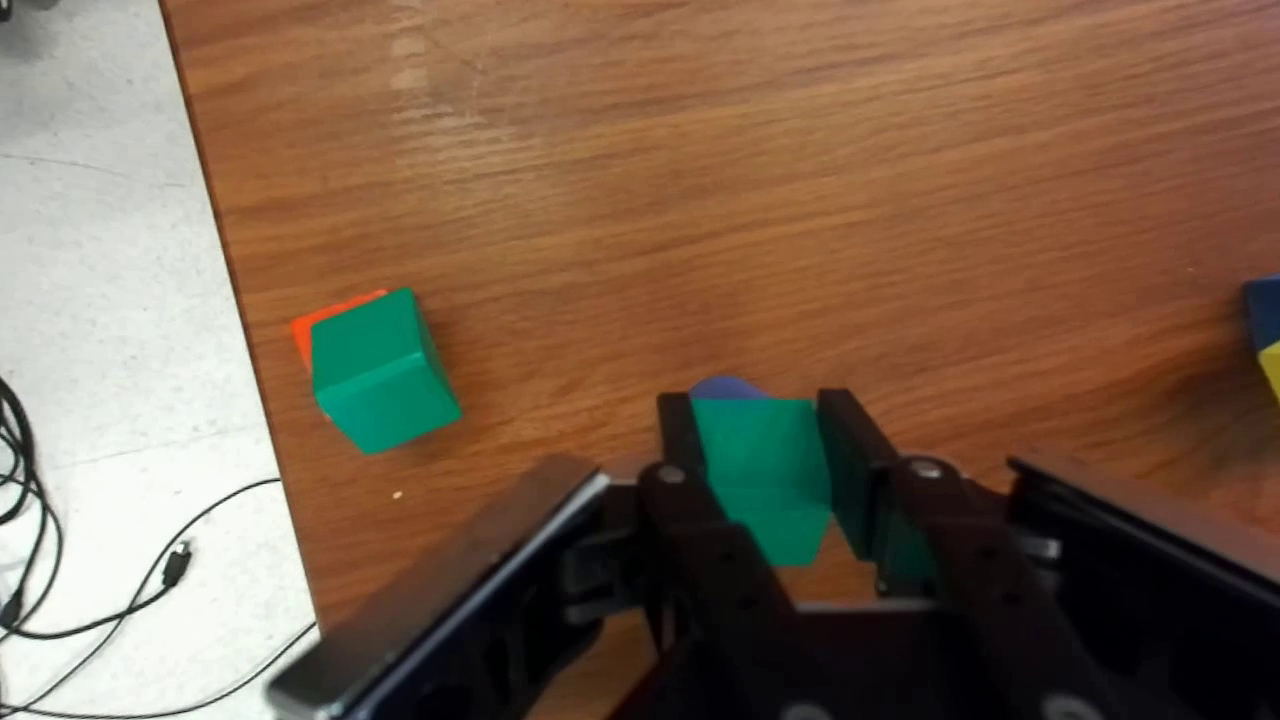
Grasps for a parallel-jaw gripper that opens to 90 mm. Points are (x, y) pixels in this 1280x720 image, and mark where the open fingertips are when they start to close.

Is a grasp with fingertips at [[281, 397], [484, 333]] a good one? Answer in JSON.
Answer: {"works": true}

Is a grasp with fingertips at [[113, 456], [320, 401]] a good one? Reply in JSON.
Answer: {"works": false, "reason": "misses"}

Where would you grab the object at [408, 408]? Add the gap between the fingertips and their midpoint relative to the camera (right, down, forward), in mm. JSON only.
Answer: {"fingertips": [[363, 259], [408, 481]], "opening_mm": 64, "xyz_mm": [-72, 3, 207]}

